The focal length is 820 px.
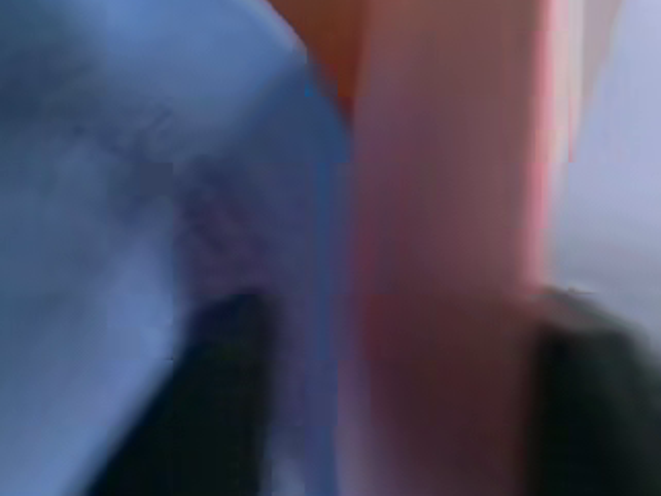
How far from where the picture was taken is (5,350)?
118mm

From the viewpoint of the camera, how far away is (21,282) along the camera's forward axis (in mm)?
119

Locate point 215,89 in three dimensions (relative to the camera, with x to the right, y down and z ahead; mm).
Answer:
(-18, -24, 125)

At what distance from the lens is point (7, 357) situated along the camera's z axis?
118mm

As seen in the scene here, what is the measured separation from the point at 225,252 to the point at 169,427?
68mm

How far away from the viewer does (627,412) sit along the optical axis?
0.068 metres

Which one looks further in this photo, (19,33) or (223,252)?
(223,252)

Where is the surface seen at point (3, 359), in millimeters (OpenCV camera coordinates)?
(-48, 16, 118)

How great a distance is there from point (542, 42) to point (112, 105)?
0.068 metres

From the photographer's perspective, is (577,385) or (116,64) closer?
(577,385)

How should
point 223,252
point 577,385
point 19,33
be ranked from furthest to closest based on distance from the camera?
point 223,252
point 19,33
point 577,385

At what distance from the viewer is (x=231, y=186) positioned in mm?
130

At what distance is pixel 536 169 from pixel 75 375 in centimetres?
8.7

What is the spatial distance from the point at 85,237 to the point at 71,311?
0.48 inches

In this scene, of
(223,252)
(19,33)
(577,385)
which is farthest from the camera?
(223,252)

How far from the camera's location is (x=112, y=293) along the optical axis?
0.137 metres

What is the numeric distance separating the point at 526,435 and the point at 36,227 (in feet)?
0.256

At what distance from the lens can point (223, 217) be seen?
133 millimetres

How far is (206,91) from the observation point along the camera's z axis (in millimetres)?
126

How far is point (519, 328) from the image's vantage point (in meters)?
0.078

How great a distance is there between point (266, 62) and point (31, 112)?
3.6 centimetres

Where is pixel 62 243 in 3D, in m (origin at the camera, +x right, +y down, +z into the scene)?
(-0.042, -0.001, 0.125)
